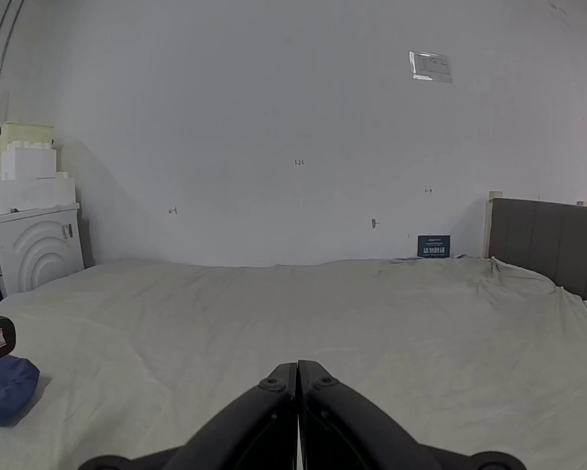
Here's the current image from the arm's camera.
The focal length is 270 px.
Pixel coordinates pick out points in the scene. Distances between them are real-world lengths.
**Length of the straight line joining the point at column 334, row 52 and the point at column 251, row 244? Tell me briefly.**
Just about 1.024 m.

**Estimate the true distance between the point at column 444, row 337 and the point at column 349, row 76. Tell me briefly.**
Looks like 1.161 m.

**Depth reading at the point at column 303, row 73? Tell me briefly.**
It's 1.157 m away.

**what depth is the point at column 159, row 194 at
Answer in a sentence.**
The camera is 1.304 m from the point at column 159, row 194.

